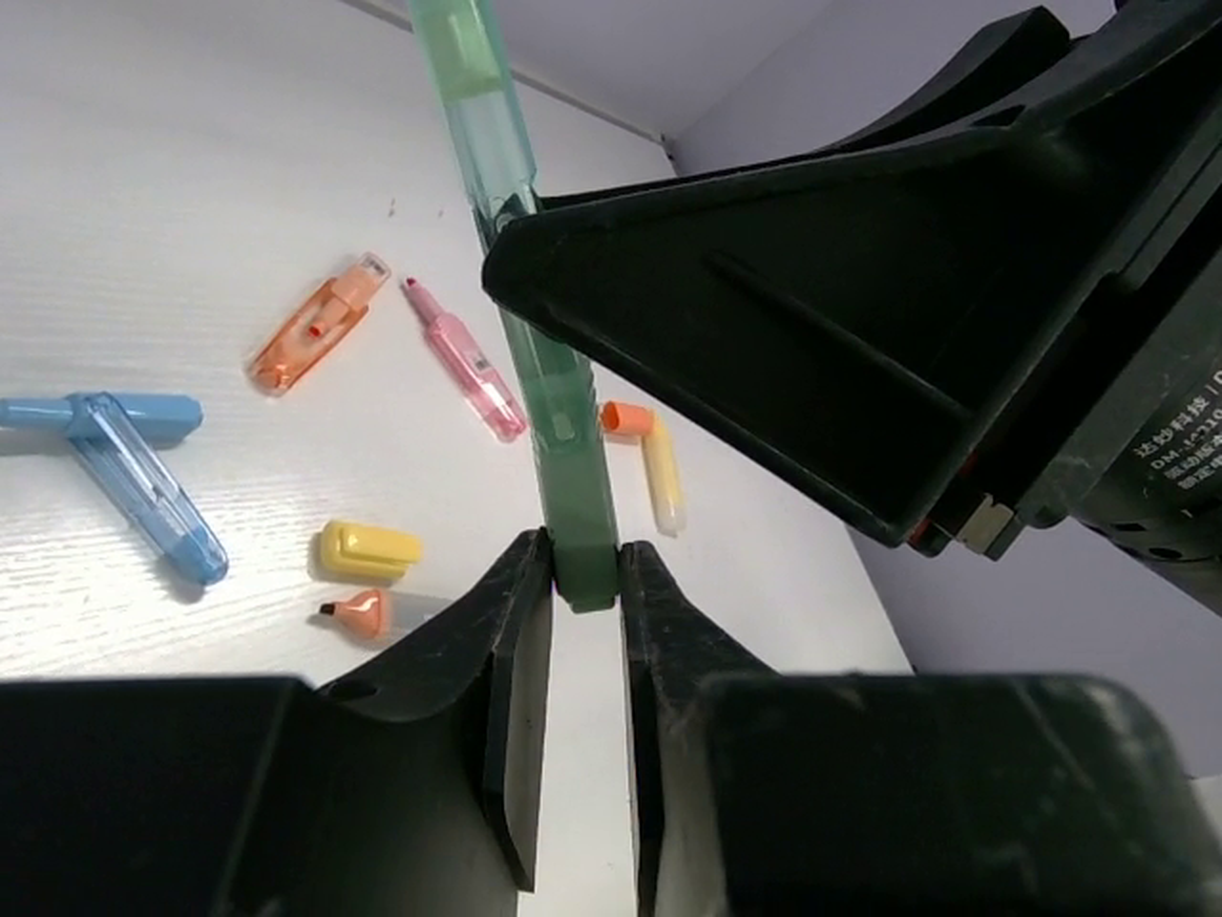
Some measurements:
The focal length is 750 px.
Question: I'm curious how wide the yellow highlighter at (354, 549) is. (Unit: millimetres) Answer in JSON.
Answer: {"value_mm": 23}

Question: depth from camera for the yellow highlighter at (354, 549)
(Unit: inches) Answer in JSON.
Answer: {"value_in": 13.3}

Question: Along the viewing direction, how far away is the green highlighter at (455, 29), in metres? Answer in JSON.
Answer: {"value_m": 0.113}

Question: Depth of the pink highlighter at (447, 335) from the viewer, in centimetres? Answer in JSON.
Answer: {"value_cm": 45.3}

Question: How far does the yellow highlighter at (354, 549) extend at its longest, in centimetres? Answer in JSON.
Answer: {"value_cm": 4.6}

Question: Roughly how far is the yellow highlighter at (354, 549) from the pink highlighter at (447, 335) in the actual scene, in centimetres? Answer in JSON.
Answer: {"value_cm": 16.5}

